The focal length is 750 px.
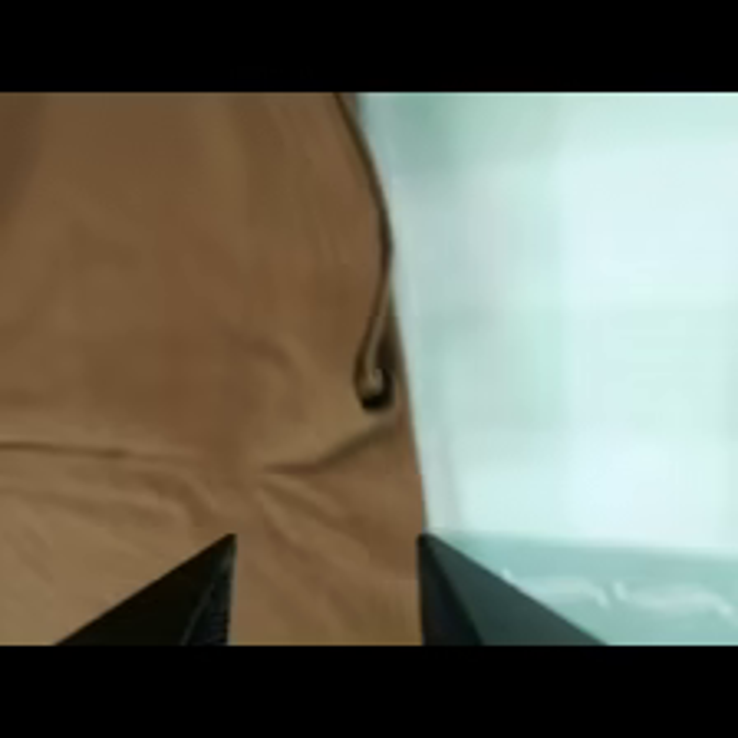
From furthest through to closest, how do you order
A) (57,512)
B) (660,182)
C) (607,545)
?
1. (57,512)
2. (607,545)
3. (660,182)

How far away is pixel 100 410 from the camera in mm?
317

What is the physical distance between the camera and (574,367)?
8.83 inches

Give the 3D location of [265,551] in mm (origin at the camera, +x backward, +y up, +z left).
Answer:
(-319, -60, 23)

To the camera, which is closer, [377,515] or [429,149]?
[429,149]

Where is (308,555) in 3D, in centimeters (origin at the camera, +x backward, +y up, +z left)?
(-30.9, -5.9, 0.5)

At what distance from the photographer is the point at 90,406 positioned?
318 millimetres

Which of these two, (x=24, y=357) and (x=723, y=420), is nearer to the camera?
(x=723, y=420)

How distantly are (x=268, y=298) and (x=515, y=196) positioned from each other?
89mm

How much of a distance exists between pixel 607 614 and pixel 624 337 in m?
0.10

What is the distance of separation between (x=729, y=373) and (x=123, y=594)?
0.29m

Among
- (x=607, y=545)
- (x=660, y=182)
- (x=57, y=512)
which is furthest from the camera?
(x=57, y=512)

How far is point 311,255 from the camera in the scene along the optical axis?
9.43 inches

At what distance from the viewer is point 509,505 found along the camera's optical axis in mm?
258

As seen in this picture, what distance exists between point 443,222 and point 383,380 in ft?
0.19

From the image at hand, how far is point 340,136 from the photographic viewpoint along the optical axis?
0.22m

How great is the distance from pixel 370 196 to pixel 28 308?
0.16 metres

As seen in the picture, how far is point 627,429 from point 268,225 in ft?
0.42

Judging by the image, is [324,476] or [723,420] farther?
[324,476]

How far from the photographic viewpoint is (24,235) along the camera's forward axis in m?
0.28

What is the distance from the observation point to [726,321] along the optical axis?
0.655 ft

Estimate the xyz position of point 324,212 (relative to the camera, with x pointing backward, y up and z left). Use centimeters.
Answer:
(-23.0, 6.0, -0.1)

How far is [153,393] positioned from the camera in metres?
0.30
